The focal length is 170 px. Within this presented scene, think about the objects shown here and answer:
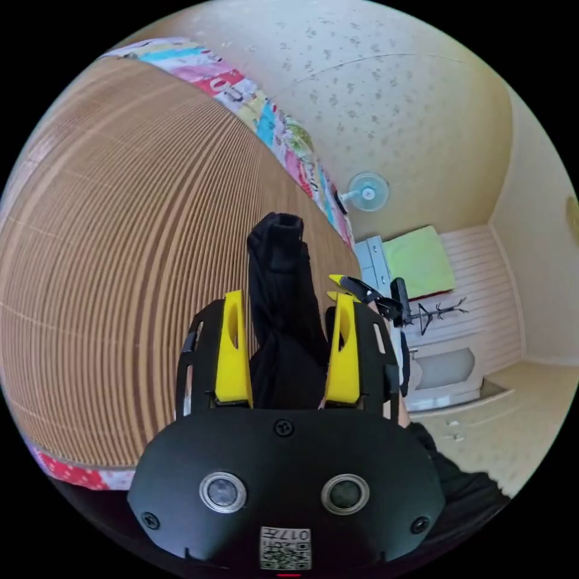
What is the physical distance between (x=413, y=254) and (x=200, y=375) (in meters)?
2.019

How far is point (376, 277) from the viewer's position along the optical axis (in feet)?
5.288

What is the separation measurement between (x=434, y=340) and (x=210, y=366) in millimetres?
2047

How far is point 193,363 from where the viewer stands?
7.1 cm

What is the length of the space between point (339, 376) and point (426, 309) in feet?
6.555

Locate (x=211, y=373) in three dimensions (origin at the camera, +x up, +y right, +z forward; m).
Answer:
(-0.035, -0.037, 0.067)

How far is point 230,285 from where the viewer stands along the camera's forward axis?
8.14 inches

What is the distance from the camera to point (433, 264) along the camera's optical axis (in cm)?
138.2

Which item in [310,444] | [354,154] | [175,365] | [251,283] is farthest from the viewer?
[354,154]

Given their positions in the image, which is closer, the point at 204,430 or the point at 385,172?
the point at 204,430

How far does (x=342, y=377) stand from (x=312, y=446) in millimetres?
33

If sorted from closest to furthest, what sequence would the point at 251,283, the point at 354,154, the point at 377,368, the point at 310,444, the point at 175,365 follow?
the point at 310,444
the point at 377,368
the point at 175,365
the point at 251,283
the point at 354,154

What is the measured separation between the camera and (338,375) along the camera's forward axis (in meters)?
0.069

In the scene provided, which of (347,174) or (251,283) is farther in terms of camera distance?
(347,174)

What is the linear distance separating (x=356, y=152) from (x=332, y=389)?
1.331m

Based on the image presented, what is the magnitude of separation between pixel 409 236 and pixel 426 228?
23.1cm

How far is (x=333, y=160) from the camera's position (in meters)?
0.918

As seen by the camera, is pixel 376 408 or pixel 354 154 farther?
pixel 354 154

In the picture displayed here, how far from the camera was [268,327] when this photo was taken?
237 mm

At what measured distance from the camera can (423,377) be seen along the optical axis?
1.334m

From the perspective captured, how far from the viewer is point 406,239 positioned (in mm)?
1575

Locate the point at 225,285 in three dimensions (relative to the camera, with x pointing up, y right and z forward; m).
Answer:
(0.012, -0.083, 0.201)

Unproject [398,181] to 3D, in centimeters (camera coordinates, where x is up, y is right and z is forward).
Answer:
(91.9, 85.9, 103.4)
